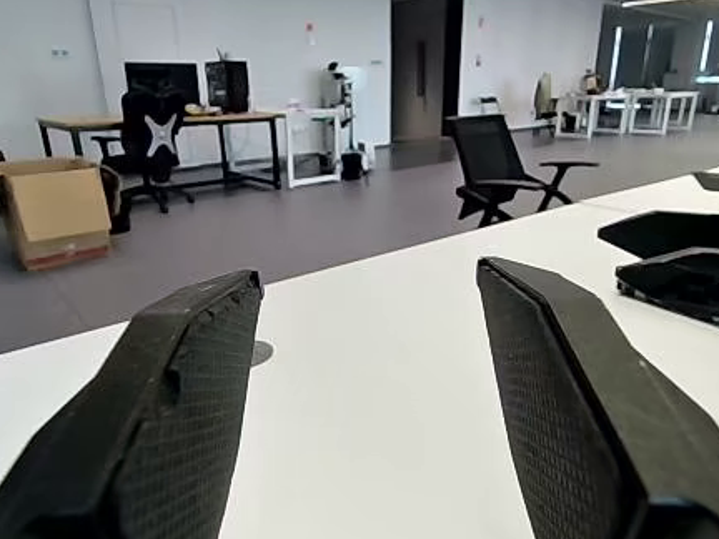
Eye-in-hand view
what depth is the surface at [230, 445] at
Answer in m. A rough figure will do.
0.09

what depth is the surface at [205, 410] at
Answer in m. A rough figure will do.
0.07

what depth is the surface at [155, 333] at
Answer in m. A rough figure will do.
0.07

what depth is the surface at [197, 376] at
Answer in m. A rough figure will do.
0.07

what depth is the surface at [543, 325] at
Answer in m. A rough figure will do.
0.07

